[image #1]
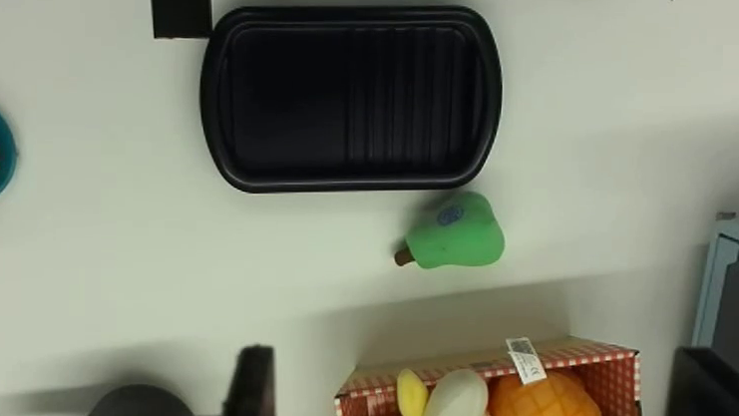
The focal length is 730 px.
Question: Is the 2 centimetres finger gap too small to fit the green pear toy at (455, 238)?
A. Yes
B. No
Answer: A. Yes

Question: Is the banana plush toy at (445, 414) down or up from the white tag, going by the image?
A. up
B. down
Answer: B. down

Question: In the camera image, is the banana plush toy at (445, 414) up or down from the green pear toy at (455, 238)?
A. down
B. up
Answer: A. down

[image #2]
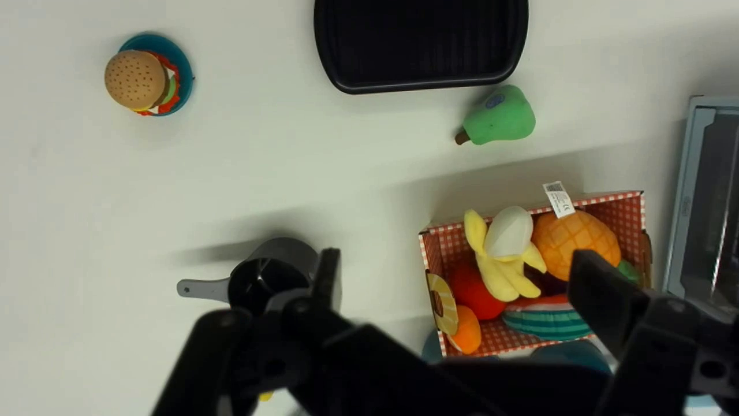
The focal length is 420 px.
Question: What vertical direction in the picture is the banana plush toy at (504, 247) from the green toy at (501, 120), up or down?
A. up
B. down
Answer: B. down

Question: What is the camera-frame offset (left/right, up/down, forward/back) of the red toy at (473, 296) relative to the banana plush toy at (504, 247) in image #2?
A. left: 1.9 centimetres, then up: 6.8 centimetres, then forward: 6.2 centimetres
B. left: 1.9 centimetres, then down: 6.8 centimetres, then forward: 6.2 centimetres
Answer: B. left: 1.9 centimetres, then down: 6.8 centimetres, then forward: 6.2 centimetres

